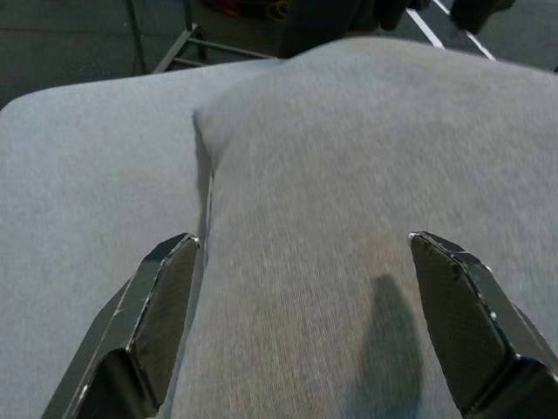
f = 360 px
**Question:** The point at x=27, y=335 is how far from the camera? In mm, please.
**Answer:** That's 245 mm.

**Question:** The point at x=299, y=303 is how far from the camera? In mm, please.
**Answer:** That's 131 mm.

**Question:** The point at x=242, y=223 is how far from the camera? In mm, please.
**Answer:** That's 175 mm.

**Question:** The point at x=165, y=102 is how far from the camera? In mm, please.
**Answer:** That's 414 mm.

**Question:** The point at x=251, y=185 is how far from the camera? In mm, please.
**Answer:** That's 192 mm.

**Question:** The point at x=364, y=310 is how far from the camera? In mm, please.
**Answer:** That's 124 mm.

